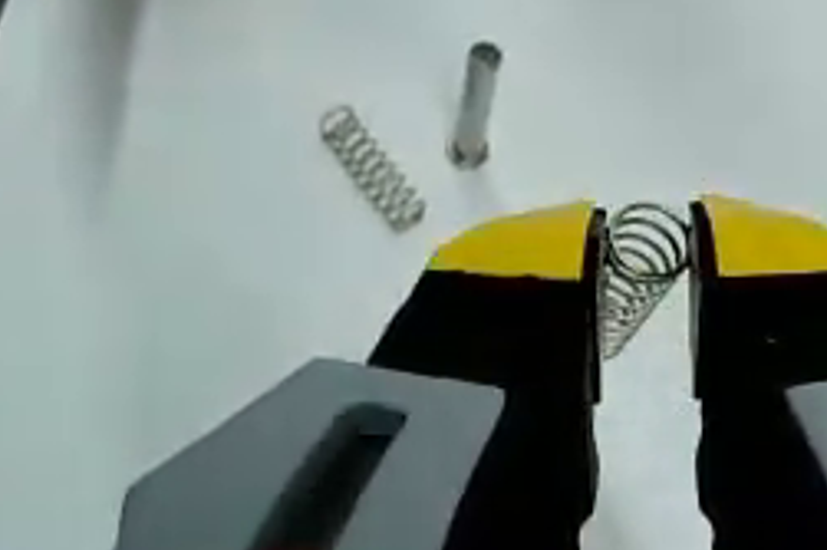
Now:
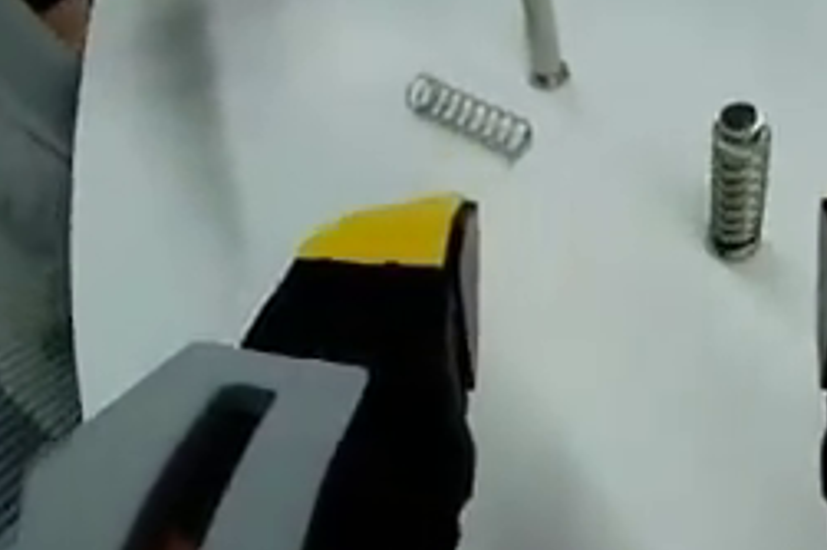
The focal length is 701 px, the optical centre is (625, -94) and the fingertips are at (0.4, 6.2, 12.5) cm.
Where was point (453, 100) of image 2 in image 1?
[362, 148]
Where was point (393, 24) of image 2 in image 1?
[338, 36]
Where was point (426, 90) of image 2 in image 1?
[343, 125]
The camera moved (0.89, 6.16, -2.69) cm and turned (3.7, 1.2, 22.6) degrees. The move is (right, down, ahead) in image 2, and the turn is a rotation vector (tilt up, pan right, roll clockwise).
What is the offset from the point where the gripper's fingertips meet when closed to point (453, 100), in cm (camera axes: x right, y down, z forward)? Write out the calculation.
Same point in image 1: (362, 148)
Lens distortion: too large to triangulate
Depth ≈ 25.1 cm
Right of the camera ≈ -6.5 cm
Down from the camera ≈ 7.3 cm
From the fingertips = (right, down, depth) - fingertips = (-6.5, 7.3, 25.1) - (0.4, 6.2, 12.5) = (-6.9, 1.1, 12.6) cm
Between the fingers? no
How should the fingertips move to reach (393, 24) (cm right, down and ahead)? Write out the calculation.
Same point in image 1: (338, 36)
Lens distortion: large, but it mostly cancels out here
Without the rotation = (338, 36) rotated by (-3.7, -1.2, -22.6) degrees = (399, 190)
Disparity in y = 190 - 24 = 166 px
Pixels from centre = 190 - (-94) = 284 px
Depth = (focal length * move down - pixels from centre * move ahead) / disparity = (701 * 6.16 - 284 * (-2.69)) / 166 = (4318.16 - (-763.96)) / 166 = 5082.12 / 166 = 30.6 cm
Right of the camera ≈ -10.6 cm
Down from the camera ≈ 5.5 cm
From the fingertips = (right, down, depth) - fingertips = (-10.6, 5.5, 30.6) - (0.4, 6.2, 12.5) = (-11.0, -0.7, 18.1) cm
Between the fingers? no
